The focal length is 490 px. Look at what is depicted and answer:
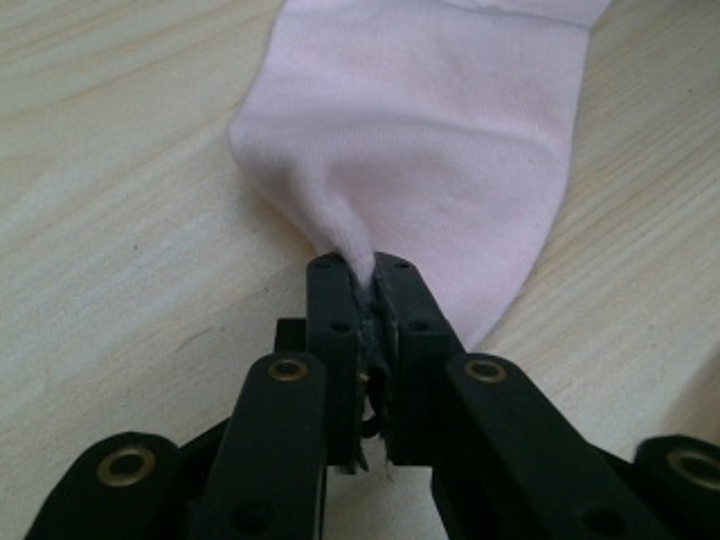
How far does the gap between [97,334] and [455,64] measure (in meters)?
0.11

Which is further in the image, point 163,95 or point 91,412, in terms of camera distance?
point 163,95

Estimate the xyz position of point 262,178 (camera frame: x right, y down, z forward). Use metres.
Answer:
(-0.020, -0.019, 0.098)

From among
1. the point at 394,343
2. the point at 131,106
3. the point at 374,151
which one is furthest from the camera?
the point at 131,106

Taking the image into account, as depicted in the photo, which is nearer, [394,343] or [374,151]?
[394,343]

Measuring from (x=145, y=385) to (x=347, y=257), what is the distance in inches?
2.06

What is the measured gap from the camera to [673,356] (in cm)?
12.5

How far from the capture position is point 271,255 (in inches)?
4.53

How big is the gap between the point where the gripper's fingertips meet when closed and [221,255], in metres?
0.03

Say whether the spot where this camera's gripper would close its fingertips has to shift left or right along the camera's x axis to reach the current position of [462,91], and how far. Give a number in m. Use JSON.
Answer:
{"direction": "right", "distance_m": 0.025}

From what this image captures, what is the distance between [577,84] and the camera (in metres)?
0.14

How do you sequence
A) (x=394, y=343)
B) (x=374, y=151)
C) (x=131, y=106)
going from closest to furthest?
(x=394, y=343) → (x=374, y=151) → (x=131, y=106)

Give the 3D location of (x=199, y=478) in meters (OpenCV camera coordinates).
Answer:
(-0.021, 0.027, 0.062)

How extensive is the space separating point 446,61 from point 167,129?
0.07 m

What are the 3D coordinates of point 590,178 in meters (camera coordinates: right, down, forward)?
(0.061, -0.025, 0.137)

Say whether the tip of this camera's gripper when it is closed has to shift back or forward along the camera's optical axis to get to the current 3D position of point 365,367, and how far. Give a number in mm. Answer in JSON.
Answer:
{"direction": "back", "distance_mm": 31}

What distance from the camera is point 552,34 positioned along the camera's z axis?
146 millimetres

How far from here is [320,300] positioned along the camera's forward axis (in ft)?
0.27

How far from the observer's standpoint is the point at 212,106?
0.12 m

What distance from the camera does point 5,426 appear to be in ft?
0.31

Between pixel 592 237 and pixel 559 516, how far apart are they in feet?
0.32

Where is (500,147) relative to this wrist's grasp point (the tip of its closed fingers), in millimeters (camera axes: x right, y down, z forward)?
(32, -34, 0)

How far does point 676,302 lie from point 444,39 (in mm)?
88

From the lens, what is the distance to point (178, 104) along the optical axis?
124 millimetres

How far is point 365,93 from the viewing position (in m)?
0.12
